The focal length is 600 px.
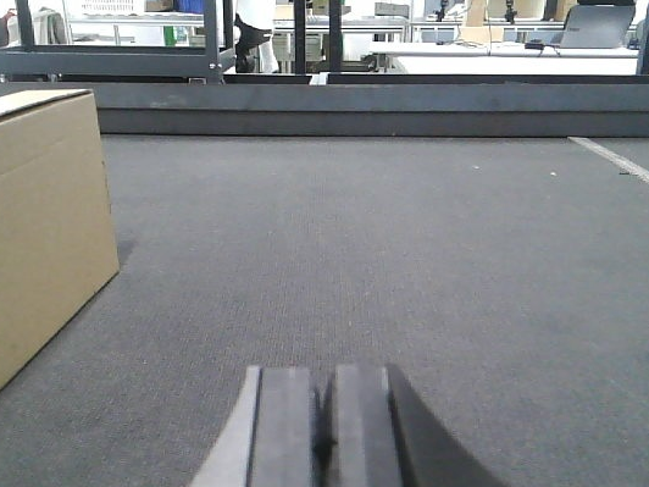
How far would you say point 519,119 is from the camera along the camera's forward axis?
95.4 centimetres

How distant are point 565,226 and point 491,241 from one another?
0.290 feet

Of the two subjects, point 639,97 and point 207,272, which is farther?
point 639,97

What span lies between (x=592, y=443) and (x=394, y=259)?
25.3 cm

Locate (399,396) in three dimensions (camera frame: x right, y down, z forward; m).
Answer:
(0.013, 0.026, 0.102)

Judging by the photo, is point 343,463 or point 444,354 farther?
point 444,354

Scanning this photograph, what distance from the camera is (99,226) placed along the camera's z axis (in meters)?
0.47

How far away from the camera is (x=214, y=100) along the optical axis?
0.95m

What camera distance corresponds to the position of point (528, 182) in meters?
0.76

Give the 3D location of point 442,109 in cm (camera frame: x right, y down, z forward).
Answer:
(18.4, -21.1, 95.0)

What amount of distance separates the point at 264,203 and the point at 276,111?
320 mm

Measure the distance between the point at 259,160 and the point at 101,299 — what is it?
1.420 feet

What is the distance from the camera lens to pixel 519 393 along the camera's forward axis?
1.202ft

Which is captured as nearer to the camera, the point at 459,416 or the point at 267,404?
the point at 267,404

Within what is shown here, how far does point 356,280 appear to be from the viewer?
50.9 centimetres

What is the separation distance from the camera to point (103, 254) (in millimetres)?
479

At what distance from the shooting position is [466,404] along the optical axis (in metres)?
0.36
